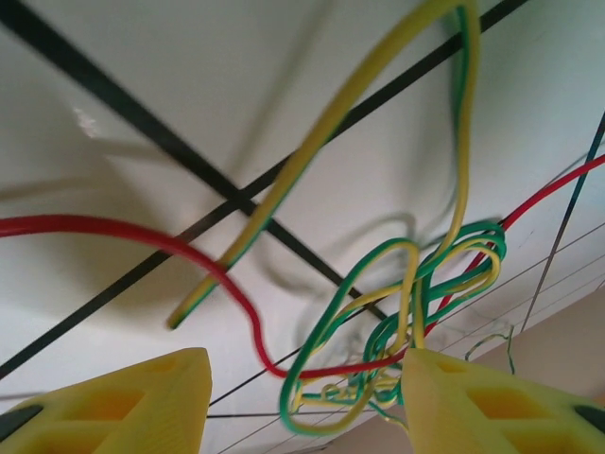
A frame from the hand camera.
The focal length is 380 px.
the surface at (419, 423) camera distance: 8 cm
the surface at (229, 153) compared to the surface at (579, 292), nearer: the surface at (229, 153)
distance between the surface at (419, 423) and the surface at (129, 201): 8 cm
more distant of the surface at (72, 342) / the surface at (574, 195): the surface at (574, 195)
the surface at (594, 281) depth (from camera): 39 cm
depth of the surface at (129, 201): 7 cm
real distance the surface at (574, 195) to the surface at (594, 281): 31 cm
